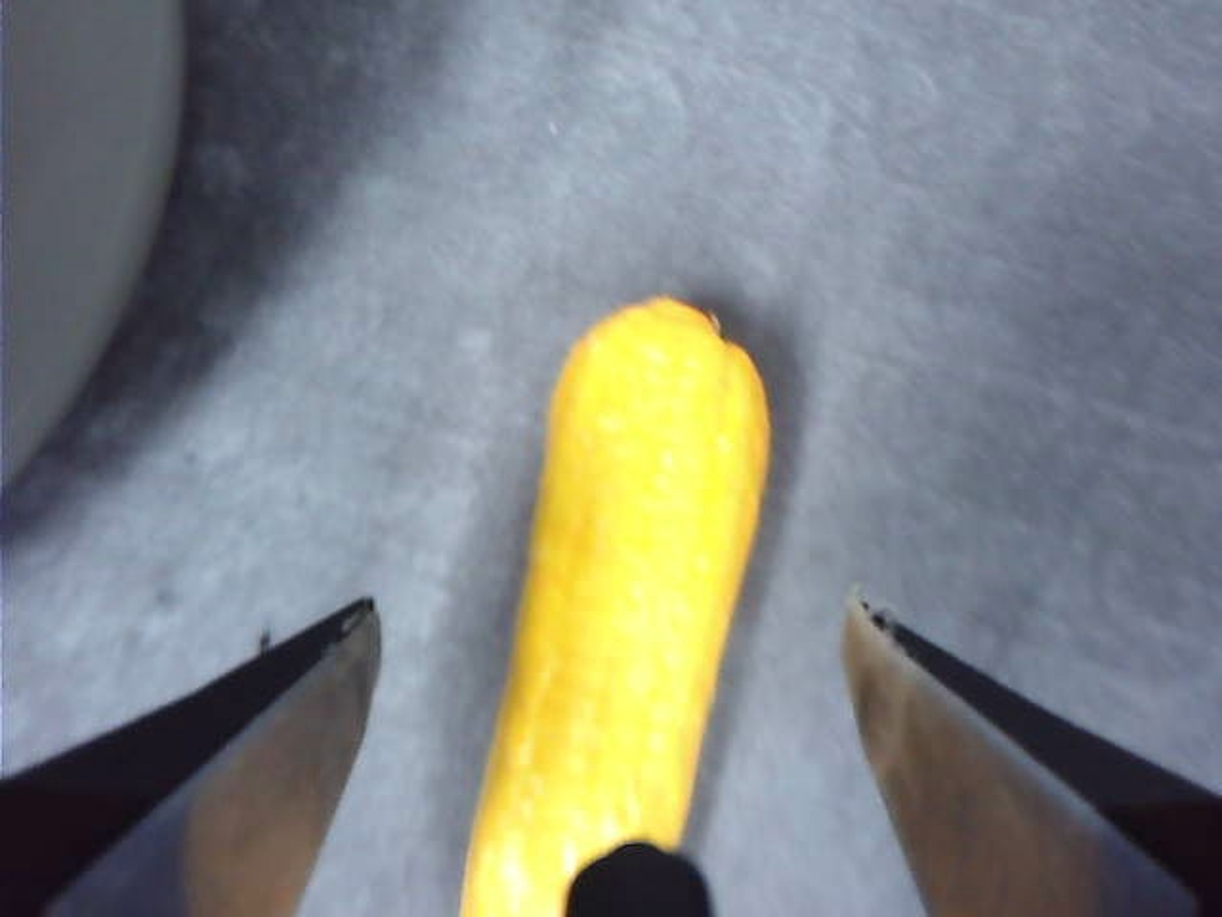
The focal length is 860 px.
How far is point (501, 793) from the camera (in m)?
0.145
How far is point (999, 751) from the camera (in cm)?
9.2
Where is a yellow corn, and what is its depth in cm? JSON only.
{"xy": [655, 467], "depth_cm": 14.7}
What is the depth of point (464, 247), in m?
0.189
